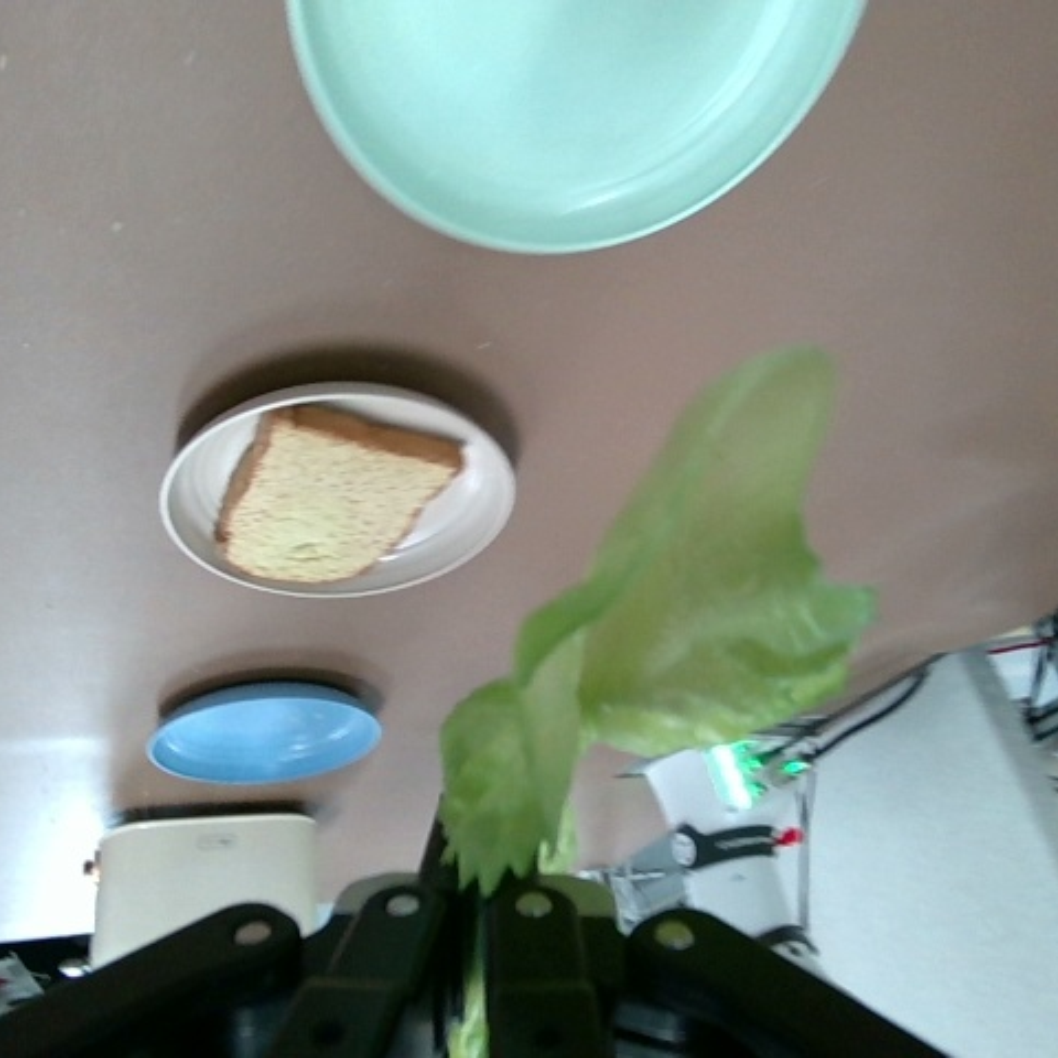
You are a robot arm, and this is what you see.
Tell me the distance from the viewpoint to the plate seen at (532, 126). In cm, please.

34.1

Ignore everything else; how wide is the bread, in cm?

11.0

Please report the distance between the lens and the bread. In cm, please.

48.1

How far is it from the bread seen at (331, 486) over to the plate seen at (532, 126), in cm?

22.7

